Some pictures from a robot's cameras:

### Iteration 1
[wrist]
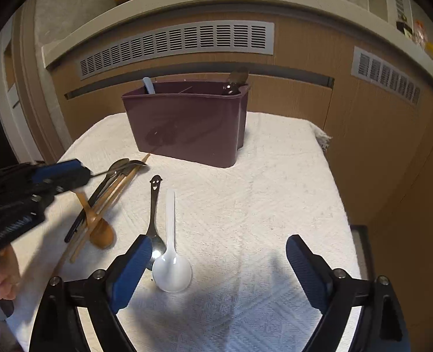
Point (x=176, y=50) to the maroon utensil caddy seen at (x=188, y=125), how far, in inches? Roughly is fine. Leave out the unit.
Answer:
10

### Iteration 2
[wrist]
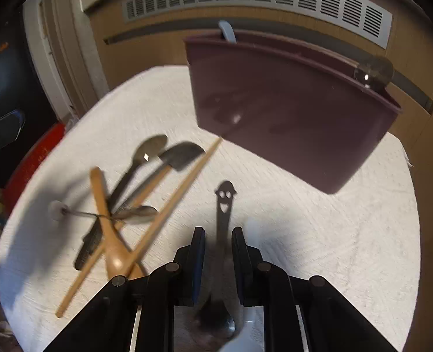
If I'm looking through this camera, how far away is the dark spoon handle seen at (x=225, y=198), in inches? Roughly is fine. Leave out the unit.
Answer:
6
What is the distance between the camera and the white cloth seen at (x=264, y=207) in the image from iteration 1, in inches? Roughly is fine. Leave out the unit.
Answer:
8
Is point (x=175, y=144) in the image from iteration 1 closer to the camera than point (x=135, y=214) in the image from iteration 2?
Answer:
No.
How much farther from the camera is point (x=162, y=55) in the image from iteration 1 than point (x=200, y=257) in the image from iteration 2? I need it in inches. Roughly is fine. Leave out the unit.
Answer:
10
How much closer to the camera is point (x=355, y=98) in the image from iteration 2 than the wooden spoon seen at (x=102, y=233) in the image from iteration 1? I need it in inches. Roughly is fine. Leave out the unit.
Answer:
3
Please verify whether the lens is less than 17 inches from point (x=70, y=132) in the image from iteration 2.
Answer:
Yes.
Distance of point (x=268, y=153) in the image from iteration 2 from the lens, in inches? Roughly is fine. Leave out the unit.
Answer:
6
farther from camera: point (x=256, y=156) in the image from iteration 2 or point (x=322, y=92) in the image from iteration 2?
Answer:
point (x=256, y=156) in the image from iteration 2
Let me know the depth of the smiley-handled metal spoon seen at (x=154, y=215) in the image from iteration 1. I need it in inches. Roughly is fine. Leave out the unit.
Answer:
7
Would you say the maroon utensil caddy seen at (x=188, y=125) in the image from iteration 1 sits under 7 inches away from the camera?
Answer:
No.
